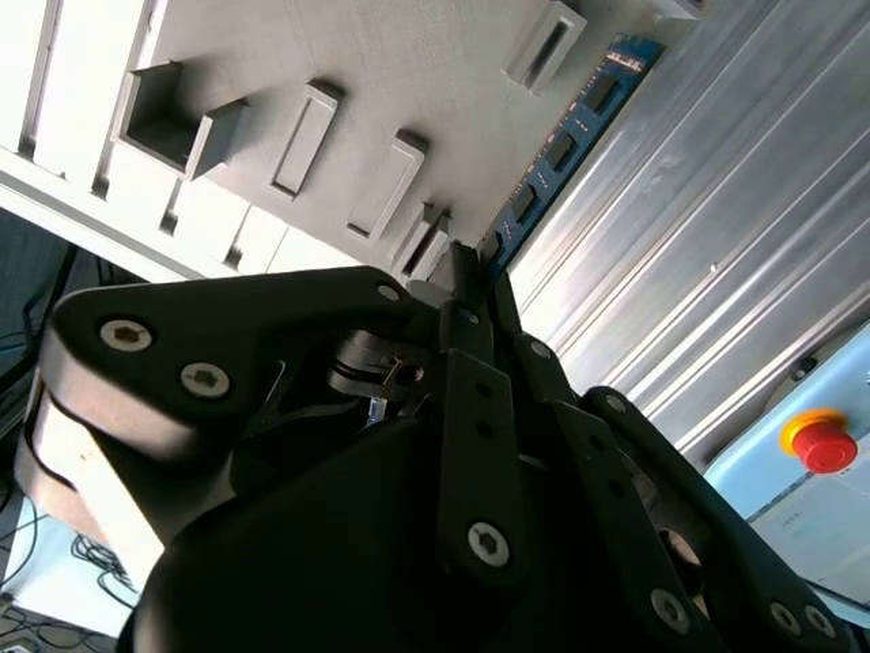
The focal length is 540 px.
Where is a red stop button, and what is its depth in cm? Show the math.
Location: (816, 441)
Opposite edges: (805, 410), (829, 474)
Size in pixels = sqrt((829 - 805)**2 + (474 - 410)**2) = 68 px
True size ~ 3.7 cm
Distance = focal length * true size / size in pixels = 540 * 3.7 / 68 = 29.4 cm
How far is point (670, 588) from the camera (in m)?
0.073
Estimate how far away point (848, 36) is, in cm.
24.2
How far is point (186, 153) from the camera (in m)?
0.254
